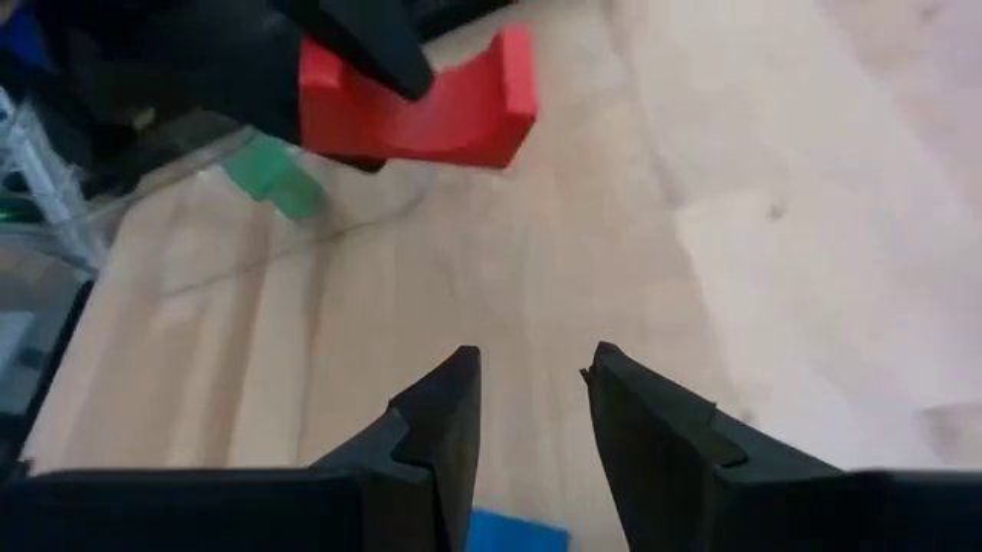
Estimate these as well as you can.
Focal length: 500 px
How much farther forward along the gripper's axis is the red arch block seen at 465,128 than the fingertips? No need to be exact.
Along where the gripper points, the separation between its tips and the red arch block seen at 465,128 is 5 cm.
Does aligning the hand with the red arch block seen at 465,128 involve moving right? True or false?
false
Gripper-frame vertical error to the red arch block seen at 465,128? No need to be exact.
The TCP, moving up or down in the gripper's own frame to center on the red arch block seen at 465,128, needs to go 5 cm up.
